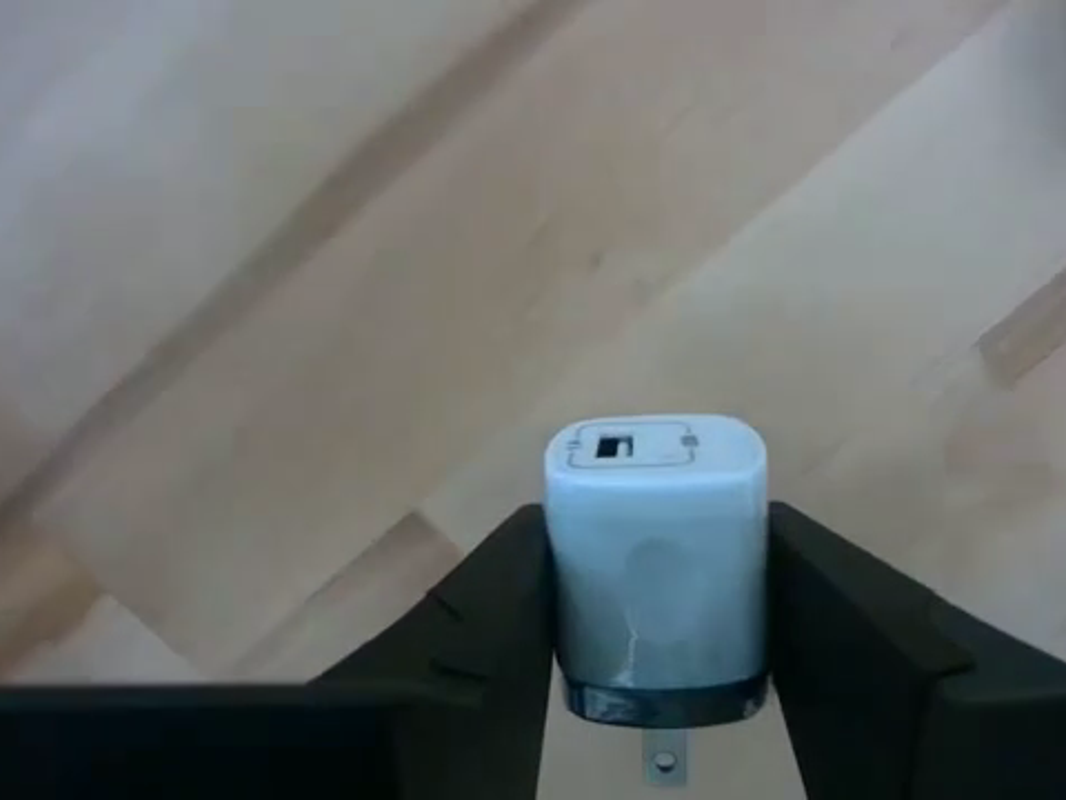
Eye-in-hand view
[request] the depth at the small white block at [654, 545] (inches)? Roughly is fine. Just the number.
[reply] 3
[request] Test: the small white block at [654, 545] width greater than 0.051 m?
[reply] no
